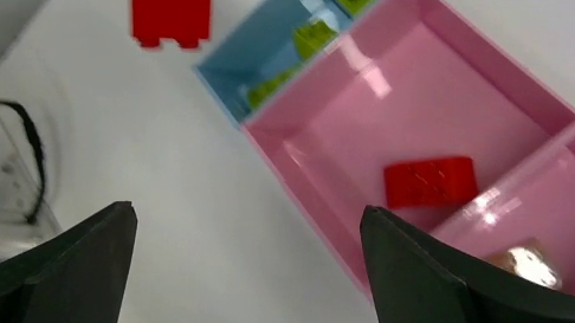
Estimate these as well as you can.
Prompt: If the red lego at (443,181) were pushed a little toward the right edge of the frame, would it get farther from the centre?
Response: yes

Prompt: If the camera were level and pointing due north, would the red lego at (443,181) be toward the west or east?
Response: east

